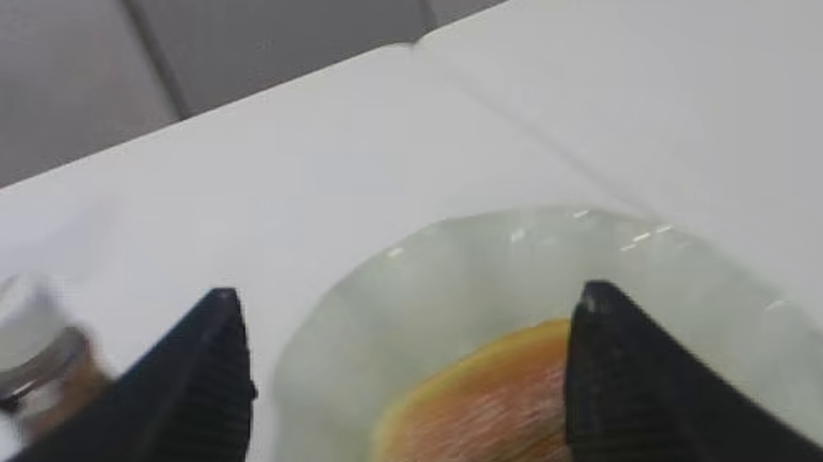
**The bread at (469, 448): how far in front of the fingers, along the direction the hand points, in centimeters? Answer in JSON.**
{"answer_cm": 12.2}

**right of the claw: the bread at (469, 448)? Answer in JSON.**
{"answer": true}

